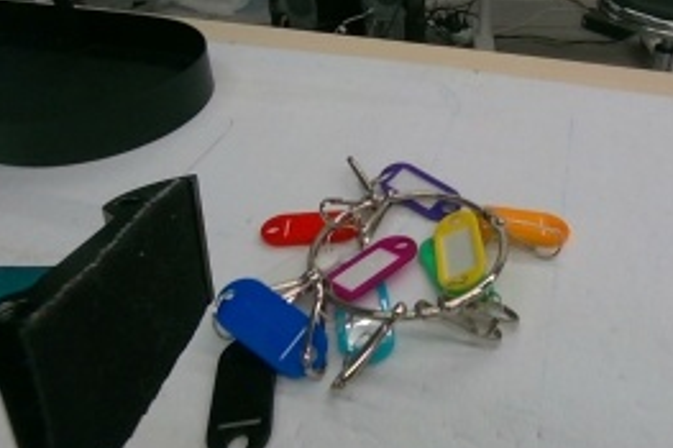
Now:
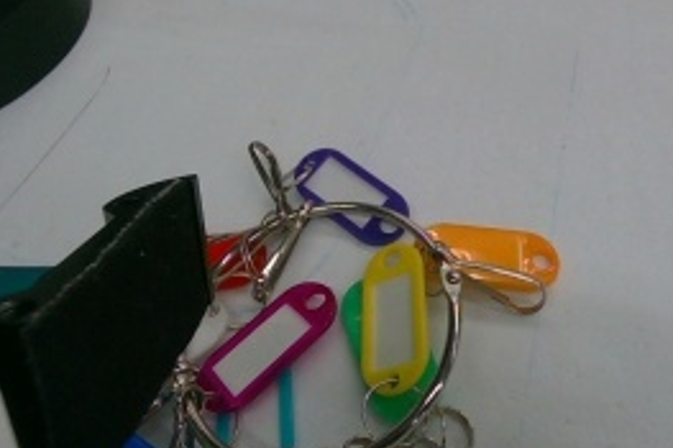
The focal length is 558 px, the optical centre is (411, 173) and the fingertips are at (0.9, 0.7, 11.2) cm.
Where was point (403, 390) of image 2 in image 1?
[469, 285]
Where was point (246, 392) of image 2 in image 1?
[358, 290]
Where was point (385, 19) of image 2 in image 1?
[434, 97]
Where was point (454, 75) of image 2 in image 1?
[486, 129]
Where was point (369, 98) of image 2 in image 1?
[427, 139]
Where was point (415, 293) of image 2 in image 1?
[474, 235]
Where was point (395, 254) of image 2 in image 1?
[457, 218]
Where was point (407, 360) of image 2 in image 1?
[471, 267]
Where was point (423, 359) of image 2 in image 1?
[482, 267]
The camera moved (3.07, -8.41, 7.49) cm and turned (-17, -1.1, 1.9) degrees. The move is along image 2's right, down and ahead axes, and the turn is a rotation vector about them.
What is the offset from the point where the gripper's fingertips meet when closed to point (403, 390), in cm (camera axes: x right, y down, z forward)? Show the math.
In image 1: (469, 285)
Lens distortion: small
Without the rotation = (469, 285) rotated by (17, 1.1, -1.9) degrees = (480, 116)
Shift in y = 116 - 390 = -274 px
Pixels from centre = 116 - 173 = -57 px
Depth = (focal length * move down - pixels from centre * move ahead) / shift = (558 * (-8.41) - (-57) * 7.49) / (-274) = (-4692.78 - (-426.93)) / (-274) = -4265.85 / (-274) = 15.6 cm
Right of the camera = (x - centre x) * depth / focal length = (403 - 411) * 15.6 / 558 = -0.2 cm
Down from the camera = (y - centre y) * depth / focal length = (390 - 173) * 15.6 / 558 = 6.1 cm
From the fingertips = (right, down, depth) - fingertips = (-0.2, 6.1, 15.6) - (0.9, 0.7, 11.2) = (-1.1, 5.4, 4.4) cm
Between the fingers? no
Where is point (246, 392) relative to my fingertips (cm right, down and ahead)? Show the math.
In image 1: (358, 290)
Lens distortion: small
Without the rotation = (358, 290) rotated by (17, 1.1, -1.9) degrees = (371, 124)
Shift in y = 124 - 392 = -268 px
Pixels from centre = 124 - 173 = -49 px
Depth = (focal length * move down - pixels from centre * move ahead) / shift = (558 * (-8.41) - (-49) * 7.49) / (-268) = (-4692.78 - (-367.01)) / (-268) = -4325.77 / (-268) = 16.1 cm
Right of the camera = (x - centre x) * depth / focal length = (246 - 411) * 16.1 / 558 = -4.8 cm
Down from the camera = (y - centre y) * depth / focal length = (392 - 173) * 16.1 / 558 = 6.3 cm
From the fingertips = (right, down, depth) - fingertips = (-4.8, 6.3, 16.1) - (0.9, 0.7, 11.2) = (-5.7, 5.6, 4.9) cm
Between the fingers? no
